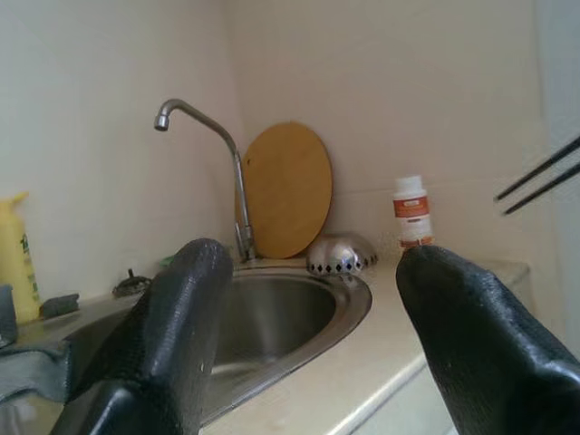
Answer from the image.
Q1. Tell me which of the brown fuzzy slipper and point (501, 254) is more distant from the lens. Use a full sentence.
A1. I can't see the brown fuzzy slipper here.

Q2. Where in the image do you see a yellow bottle, and how far from the camera (in centimeters)?
A2. (18, 259), 57 centimeters

Q3. Where in the image do you see the white bottle, and how far from the camera (in centimeters)?
A3. (412, 211), 53 centimeters

Q4. At which pixel can you see a curved tap, and how far away, in centimeters?
A4. (238, 176), 81 centimeters

Q5. In this photo, does the round wooden board lie less than 200 centimeters from the point the shot was taken from?
A5. Yes.

